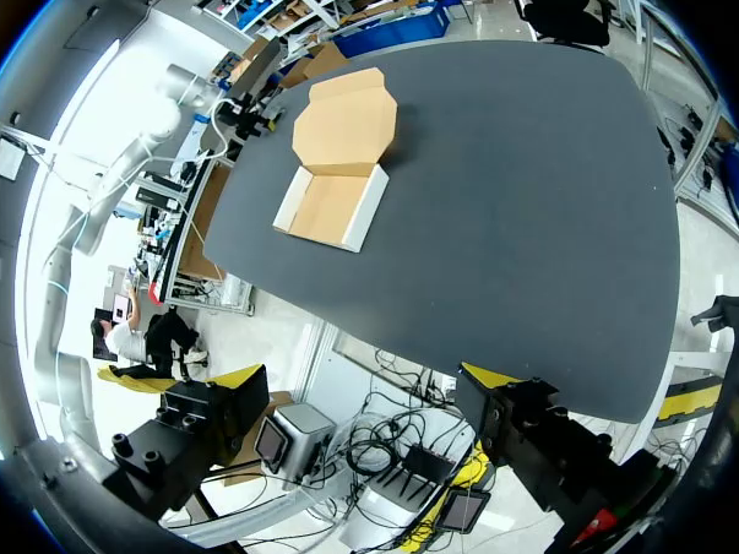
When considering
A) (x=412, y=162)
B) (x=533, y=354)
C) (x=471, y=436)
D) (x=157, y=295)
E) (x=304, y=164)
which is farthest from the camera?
(x=157, y=295)

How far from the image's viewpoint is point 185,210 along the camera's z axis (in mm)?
1177

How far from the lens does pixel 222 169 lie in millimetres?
1446

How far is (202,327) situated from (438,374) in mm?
2333

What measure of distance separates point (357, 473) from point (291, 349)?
0.833 m

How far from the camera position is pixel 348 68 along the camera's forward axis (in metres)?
0.587

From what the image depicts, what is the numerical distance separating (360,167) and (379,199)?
0.231 ft

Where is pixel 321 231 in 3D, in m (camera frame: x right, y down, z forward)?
(-0.087, -0.084, 0.461)

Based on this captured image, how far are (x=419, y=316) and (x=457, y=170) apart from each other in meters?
0.220

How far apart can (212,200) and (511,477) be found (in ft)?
7.333

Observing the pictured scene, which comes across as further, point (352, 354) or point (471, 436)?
point (352, 354)

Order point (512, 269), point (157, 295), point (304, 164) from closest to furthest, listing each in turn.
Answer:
point (512, 269) → point (304, 164) → point (157, 295)

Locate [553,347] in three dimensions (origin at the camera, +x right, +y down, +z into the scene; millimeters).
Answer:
(213, 80, 235)

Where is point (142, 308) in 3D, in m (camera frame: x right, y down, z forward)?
(-2.530, 0.341, 2.040)

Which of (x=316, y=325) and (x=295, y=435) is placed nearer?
(x=295, y=435)

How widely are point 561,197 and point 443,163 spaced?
0.187 meters

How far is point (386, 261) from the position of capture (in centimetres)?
37.6

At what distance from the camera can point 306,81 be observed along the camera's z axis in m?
0.702

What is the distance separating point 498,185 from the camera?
12.16 inches

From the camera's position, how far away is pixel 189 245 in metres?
1.365

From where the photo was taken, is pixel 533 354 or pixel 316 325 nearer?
pixel 533 354

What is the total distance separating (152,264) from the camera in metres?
1.308

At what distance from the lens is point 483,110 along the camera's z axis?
0.340 metres
